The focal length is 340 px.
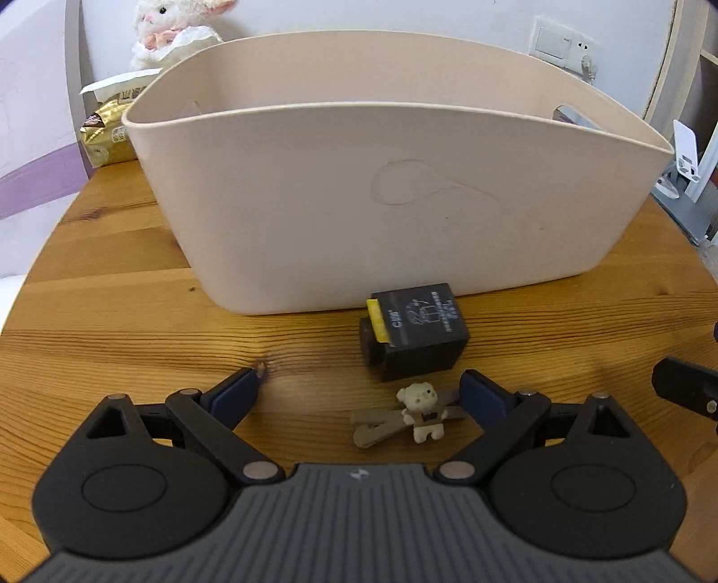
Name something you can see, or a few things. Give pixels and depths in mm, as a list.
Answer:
- tiny bear clip (415,415): 137 mm
- round wooden table (111,323): 167 mm
- large beige plastic bin (359,188): 105 mm
- gold packet (107,134): 266 mm

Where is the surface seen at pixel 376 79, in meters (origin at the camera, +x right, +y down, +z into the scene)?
(0.014, -0.179, 0.241)

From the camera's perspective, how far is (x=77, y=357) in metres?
0.15

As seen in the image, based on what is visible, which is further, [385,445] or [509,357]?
[509,357]

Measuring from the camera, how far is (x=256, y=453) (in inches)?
2.58

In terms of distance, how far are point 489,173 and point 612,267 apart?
19.5 centimetres

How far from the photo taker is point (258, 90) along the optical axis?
0.23 m

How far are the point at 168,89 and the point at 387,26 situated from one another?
0.43 m

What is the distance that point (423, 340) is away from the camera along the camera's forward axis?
137 millimetres

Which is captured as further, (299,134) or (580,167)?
(580,167)

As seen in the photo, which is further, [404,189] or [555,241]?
[555,241]

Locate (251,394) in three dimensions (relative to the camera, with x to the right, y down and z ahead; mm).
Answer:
(-45, 42, 129)

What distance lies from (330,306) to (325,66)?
0.654 feet

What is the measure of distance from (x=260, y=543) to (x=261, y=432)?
0.10 meters

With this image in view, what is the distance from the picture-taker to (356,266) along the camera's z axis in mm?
139

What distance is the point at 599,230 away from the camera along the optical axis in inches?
5.98

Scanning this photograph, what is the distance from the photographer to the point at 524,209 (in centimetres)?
12.5

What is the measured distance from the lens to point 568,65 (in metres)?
0.43
